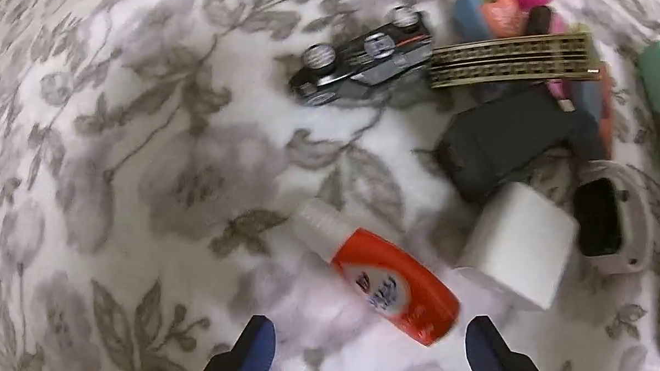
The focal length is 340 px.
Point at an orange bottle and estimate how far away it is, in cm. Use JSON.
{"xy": [398, 286], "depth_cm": 12.1}
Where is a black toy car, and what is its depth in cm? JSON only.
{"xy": [352, 70], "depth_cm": 12.9}
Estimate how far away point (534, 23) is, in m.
0.132
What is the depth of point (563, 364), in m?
0.143
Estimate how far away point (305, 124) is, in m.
0.153
